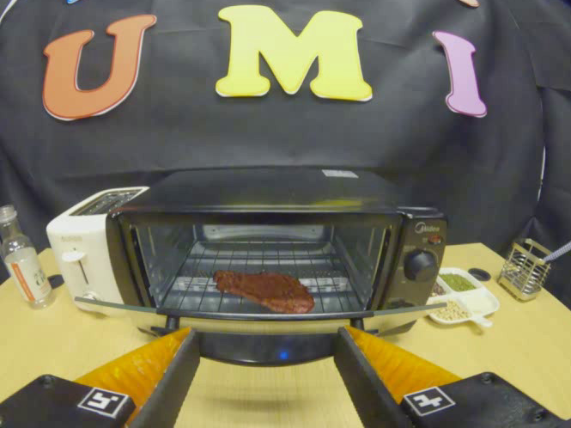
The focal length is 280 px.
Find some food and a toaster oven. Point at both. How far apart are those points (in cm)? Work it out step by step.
Food: pixel (270, 289), depth ≈ 30.7 cm
Toaster oven: pixel (152, 240), depth ≈ 29.1 cm
Offset in the image plane ≈ 14.7 cm
Depth offset = 30.7 − 29.1 = 1.6 cm
Distance = √(offset in the image plane² + depth offset²) = √(14.7² + 1.6²) = 14.8 cm
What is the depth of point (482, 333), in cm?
29.0
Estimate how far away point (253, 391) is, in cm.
24.0
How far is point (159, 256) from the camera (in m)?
0.31
